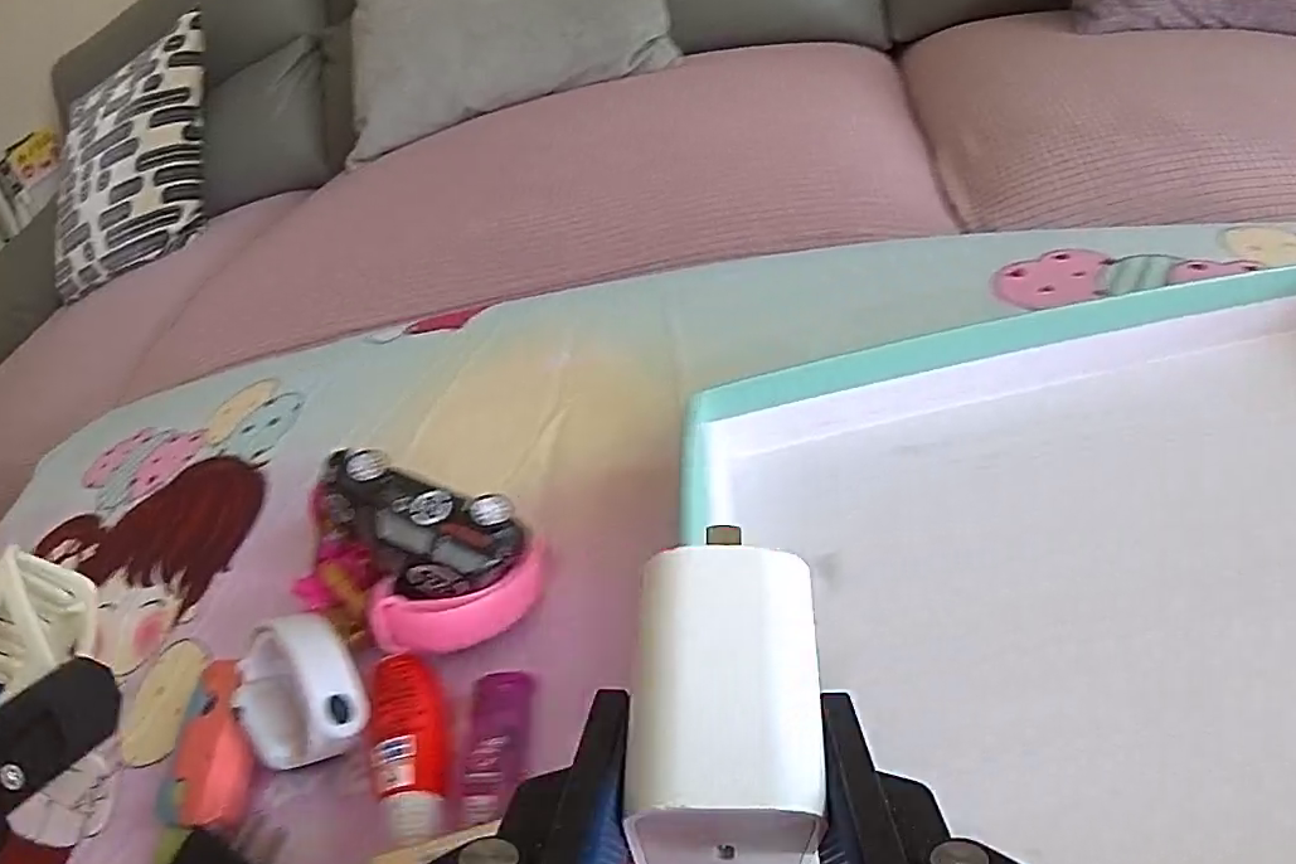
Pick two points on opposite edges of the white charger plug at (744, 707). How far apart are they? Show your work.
Actual span ~ 2.6 cm
Edge pixels: (631, 707), (820, 707)
Span in pixels = 820 - 631 = 189 px
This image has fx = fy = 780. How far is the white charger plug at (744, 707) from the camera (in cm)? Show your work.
Distance from the camera = focal length * actual span / span in pixels = 780 * 2.6 / 189 = 10.7 cm
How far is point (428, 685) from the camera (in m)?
0.233
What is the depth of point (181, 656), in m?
0.283
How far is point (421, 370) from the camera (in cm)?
38.4
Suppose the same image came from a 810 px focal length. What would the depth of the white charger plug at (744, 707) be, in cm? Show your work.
Distance from the camera = focal length * actual span / span in pixels = 810 * 2.6 / 189 = 11.1 cm
